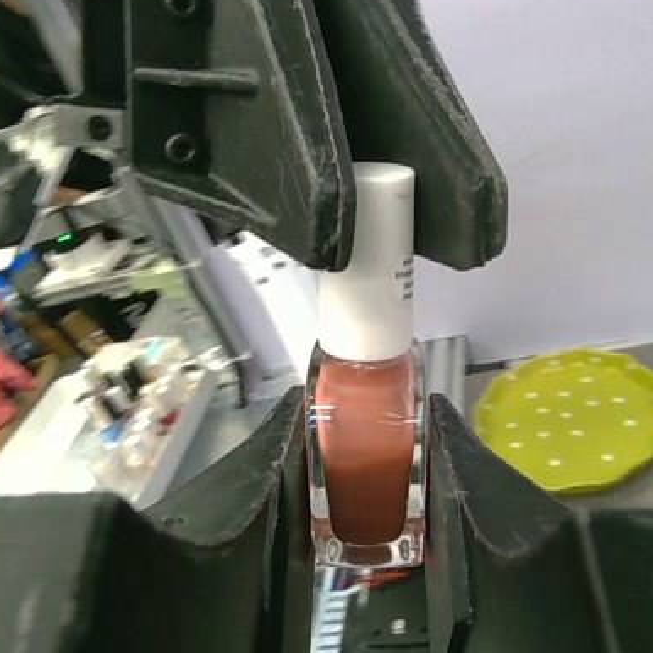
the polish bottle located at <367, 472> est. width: 0.7 inches.
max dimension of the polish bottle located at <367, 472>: 2.7 inches.
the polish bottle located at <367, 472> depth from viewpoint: 4.2 inches.
